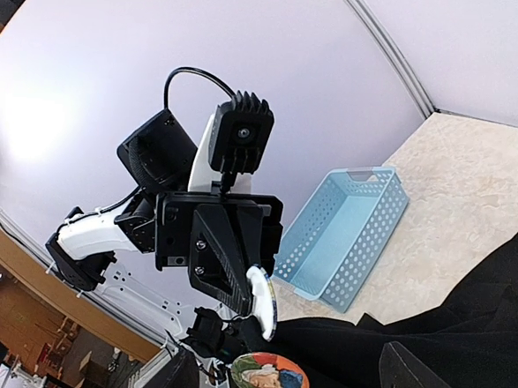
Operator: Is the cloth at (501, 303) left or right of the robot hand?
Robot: It's right for the cloth at (501, 303).
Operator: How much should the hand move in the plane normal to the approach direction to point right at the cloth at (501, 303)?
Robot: It's 11.1 in to the right and 6.1 in down in the gripper's frame.
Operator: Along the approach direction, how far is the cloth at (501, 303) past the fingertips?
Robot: 6.3 in along the approach axis.
